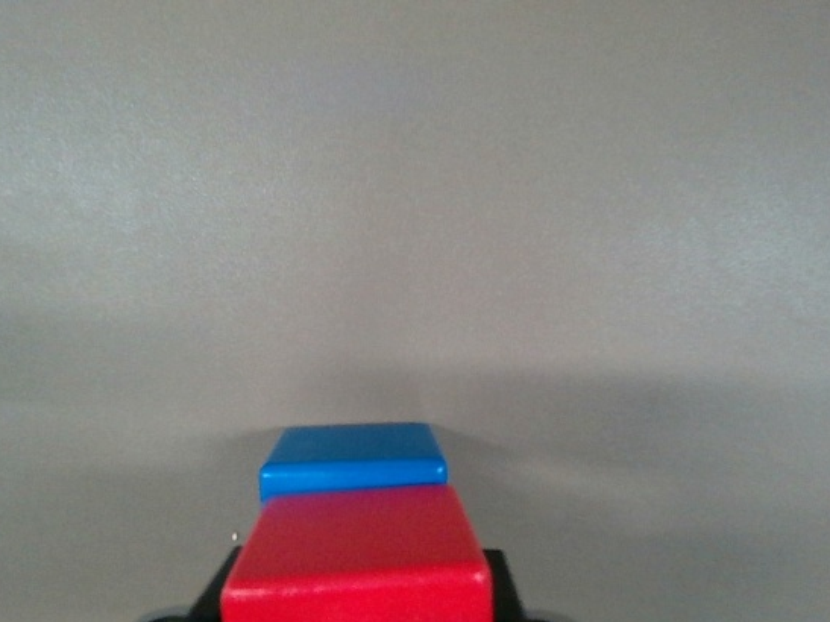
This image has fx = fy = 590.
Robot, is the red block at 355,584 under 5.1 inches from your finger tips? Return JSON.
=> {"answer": true}
